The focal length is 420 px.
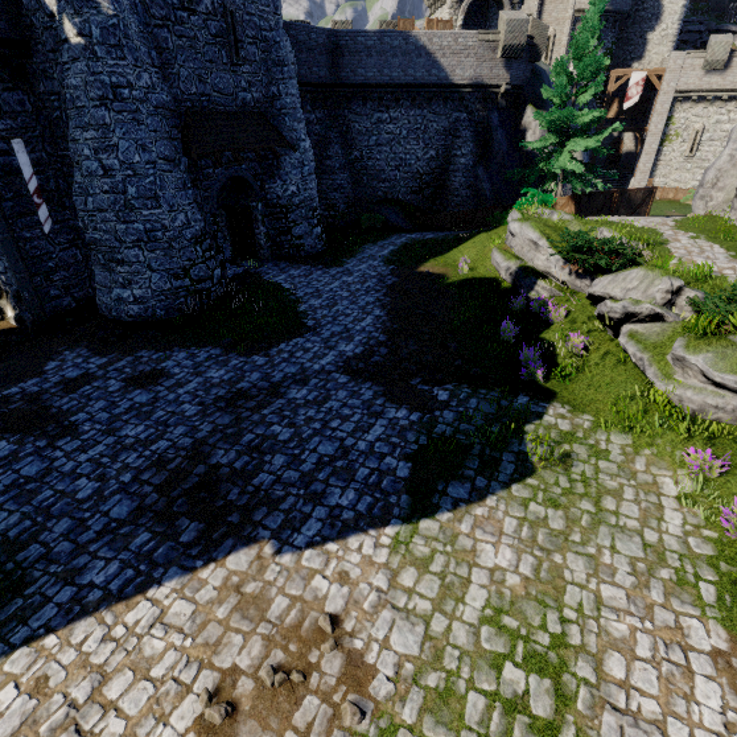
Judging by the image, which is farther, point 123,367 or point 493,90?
point 493,90

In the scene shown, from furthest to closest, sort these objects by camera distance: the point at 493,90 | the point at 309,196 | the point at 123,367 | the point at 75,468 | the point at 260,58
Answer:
the point at 493,90, the point at 309,196, the point at 260,58, the point at 123,367, the point at 75,468

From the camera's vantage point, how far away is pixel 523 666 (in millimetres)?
5527

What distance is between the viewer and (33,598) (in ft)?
21.1

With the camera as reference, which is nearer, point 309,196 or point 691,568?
point 691,568

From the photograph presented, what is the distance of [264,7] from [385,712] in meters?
22.9

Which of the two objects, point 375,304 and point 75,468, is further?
point 375,304

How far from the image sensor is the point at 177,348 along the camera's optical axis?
13346mm

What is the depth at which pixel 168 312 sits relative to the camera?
597 inches

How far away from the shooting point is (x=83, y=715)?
5.11m

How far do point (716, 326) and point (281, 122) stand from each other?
18409 mm

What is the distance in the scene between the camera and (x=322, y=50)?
22546 mm

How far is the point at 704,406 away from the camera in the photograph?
8.72 m

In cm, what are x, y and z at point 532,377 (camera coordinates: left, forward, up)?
(-454, 1177, -21)

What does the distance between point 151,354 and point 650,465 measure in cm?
1325

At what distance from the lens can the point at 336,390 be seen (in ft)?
36.4

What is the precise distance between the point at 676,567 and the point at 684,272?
9.28 meters

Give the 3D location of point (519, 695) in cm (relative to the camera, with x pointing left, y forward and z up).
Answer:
(-181, 527, -391)

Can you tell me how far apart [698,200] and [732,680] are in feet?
70.4

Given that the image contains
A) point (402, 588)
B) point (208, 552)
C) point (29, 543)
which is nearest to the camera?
point (402, 588)

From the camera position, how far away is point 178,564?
6.73 metres

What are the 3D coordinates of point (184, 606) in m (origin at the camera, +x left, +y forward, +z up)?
(2.64, 6.18, -3.39)

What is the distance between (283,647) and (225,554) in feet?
5.87
